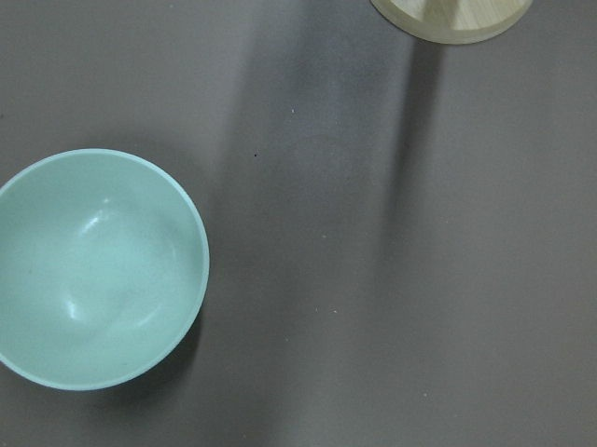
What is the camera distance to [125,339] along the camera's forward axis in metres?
0.278

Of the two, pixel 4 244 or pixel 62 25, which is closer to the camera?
pixel 4 244

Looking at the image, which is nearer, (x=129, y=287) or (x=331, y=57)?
(x=129, y=287)

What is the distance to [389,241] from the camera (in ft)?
1.016

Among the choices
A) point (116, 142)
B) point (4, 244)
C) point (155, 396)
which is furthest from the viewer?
point (116, 142)

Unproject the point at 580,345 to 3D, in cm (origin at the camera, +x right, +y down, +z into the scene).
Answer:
(20.0, 8.8, 30.5)

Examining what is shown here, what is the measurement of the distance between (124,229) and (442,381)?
0.242 m

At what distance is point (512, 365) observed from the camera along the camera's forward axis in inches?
11.86

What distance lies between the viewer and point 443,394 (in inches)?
11.66

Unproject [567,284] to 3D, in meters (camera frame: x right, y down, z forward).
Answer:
(0.194, 0.045, 0.311)

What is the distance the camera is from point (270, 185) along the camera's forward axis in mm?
311

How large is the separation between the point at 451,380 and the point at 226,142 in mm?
231

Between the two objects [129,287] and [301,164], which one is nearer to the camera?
[129,287]

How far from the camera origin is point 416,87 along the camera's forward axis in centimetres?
32.8

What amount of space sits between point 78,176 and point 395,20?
253mm

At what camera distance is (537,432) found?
29.5 cm

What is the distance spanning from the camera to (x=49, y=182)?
259 mm

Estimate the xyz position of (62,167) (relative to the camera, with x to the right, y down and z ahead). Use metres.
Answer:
(-0.141, -0.033, 0.255)

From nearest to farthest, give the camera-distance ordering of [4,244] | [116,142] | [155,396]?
[4,244] < [155,396] < [116,142]

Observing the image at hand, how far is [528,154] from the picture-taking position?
0.324 metres

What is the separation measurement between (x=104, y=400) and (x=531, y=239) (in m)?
0.317

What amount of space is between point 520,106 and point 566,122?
38 mm

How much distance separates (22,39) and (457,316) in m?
0.375
